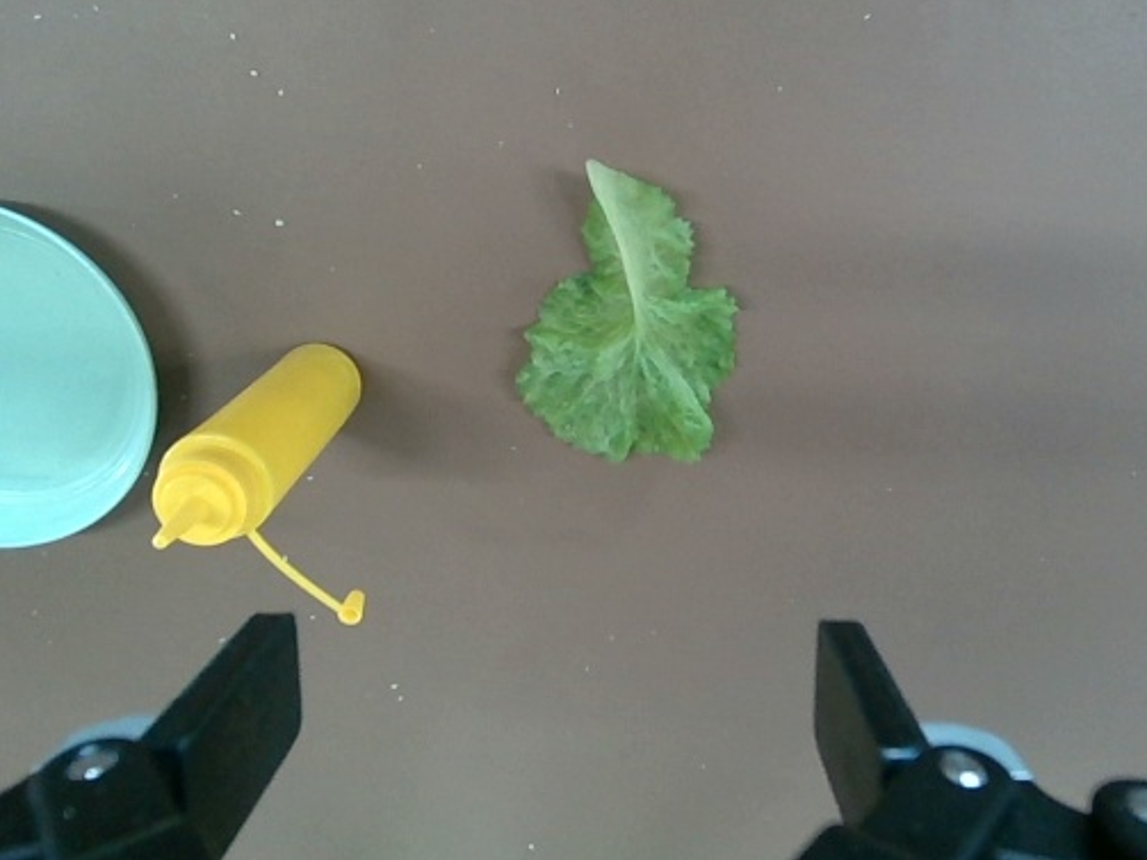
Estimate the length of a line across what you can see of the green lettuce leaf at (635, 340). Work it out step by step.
Physical size ≈ 13.9 cm
Edge pixels: (594, 453), (679, 220)
Size in pixels = √((679 - 594)² + (453 - 220)²) = 248 px
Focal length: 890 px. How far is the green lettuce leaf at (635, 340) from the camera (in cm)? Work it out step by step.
Distance = focal length · physical size / size in pixels = 890 · 13.9 / 248 = 49.9 cm
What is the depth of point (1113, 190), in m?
0.469
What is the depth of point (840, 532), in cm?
52.2
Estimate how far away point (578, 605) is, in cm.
53.5
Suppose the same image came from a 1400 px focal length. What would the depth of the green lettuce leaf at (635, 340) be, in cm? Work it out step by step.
Distance = focal length · physical size / size in pixels = 1400 · 13.9 / 248 = 78.5 cm
